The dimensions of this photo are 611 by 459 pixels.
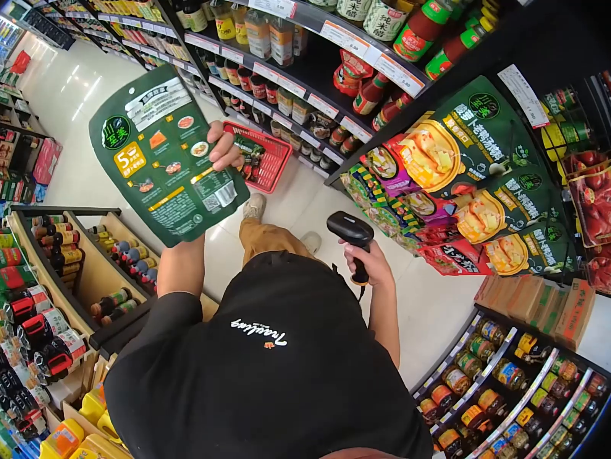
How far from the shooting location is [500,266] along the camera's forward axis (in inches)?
17.34

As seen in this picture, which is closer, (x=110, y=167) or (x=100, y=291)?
(x=110, y=167)

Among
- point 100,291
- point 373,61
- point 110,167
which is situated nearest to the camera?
point 110,167

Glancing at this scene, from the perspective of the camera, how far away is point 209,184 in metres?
0.309

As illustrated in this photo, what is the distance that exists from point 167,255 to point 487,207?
0.601 meters

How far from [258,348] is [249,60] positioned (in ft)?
2.424

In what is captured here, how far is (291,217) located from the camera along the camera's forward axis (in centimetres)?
134.7

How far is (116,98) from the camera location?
0.205 meters

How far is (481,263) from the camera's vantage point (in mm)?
532

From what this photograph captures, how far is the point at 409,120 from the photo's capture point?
0.407m

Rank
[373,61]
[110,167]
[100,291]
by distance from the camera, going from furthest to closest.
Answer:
[100,291], [373,61], [110,167]

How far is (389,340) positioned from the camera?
43.6 cm

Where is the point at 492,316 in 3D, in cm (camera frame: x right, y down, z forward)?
(137.0, 61.6, 121.5)

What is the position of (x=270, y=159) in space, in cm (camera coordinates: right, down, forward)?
(-19.0, -39.4, 127.7)

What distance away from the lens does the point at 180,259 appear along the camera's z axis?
352 millimetres

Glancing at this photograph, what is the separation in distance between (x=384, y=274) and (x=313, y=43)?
2.149 feet

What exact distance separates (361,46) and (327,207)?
1070 millimetres

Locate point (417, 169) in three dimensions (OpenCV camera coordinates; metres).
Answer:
(0.217, -0.115, 0.409)

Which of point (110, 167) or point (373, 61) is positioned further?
point (373, 61)

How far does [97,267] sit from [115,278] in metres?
0.110

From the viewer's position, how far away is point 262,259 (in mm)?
552

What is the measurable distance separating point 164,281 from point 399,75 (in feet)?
1.788
